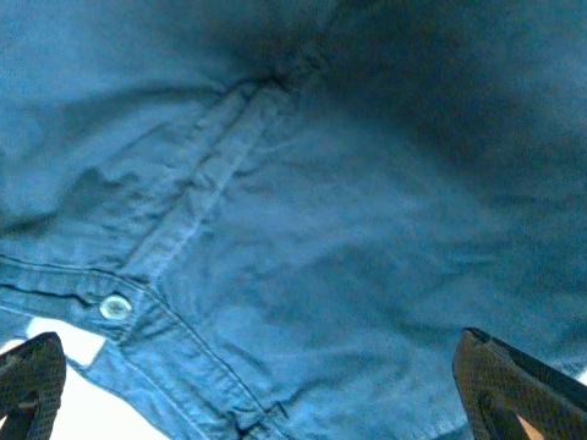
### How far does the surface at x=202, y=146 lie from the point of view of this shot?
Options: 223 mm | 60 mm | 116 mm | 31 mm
223 mm

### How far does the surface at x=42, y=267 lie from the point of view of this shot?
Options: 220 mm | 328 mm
220 mm

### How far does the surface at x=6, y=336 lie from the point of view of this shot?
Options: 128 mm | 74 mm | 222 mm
222 mm

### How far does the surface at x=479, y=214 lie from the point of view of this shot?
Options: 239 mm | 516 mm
239 mm

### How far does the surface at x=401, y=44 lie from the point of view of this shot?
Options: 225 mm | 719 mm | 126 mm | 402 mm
225 mm

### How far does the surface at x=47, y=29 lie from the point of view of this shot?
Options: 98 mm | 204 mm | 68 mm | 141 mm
204 mm

